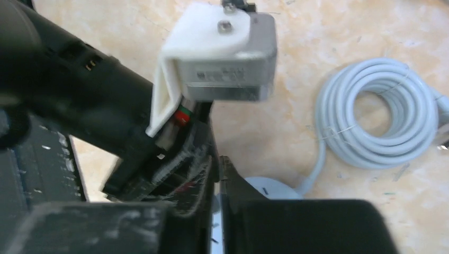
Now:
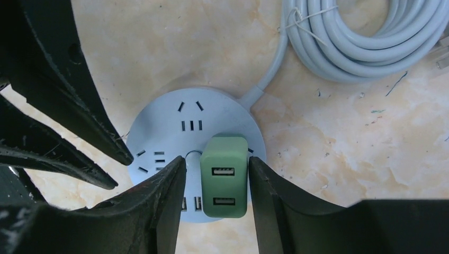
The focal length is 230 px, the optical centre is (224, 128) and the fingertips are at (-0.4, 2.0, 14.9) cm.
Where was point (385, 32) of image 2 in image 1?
[393, 133]
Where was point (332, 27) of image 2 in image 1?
[359, 136]
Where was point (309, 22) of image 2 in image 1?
[342, 135]
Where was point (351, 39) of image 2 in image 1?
[373, 141]
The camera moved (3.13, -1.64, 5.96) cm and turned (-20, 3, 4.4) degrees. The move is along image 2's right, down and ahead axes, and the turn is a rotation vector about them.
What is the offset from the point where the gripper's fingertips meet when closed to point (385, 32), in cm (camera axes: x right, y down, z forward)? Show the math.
In image 1: (393, 133)
Lens distortion: small
Without the rotation = (393, 133) rotated by (20, -3, -4.4) degrees = (382, 38)
Disparity in y = 38 - 32 = 6 px, too small to triangulate
Depth: about 16.7 cm
Right of the camera: about 11.8 cm
Down from the camera: about -7.1 cm
Offset = (right, down, depth) - fingertips = (11.8, -7.1, 16.7) - (-0.4, 2.0, 14.9) = (12.2, -9.1, 1.8) cm
Would the fingertips close on that exact spot? no
